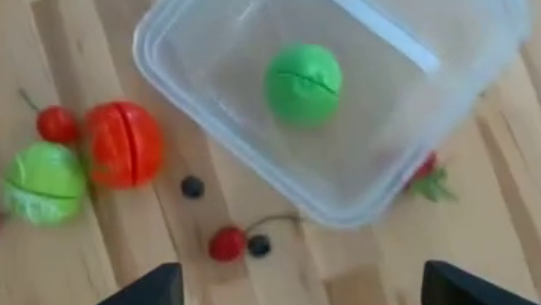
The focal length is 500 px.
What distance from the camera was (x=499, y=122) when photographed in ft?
1.117

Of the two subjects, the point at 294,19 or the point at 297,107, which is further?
the point at 294,19

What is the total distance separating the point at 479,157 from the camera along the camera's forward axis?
0.337 meters

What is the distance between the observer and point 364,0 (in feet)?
1.158

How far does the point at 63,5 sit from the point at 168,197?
155mm

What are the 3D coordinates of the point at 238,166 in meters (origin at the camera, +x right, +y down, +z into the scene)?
(-0.022, 0.010, 0.337)

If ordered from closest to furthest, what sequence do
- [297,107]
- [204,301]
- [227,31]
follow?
1. [297,107]
2. [204,301]
3. [227,31]

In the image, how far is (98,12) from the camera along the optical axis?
35.3 centimetres

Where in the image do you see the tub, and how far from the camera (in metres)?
(165,44), 0.349 metres

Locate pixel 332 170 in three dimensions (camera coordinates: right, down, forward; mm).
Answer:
(42, 12, 337)

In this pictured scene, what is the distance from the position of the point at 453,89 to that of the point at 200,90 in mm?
173

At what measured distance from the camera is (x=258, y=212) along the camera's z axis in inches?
13.10

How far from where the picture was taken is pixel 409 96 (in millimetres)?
343

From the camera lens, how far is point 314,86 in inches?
11.38

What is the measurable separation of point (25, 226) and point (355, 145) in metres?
0.233

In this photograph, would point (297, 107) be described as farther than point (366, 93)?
No

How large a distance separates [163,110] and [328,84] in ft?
0.389

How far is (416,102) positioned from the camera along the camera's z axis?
1.124 ft
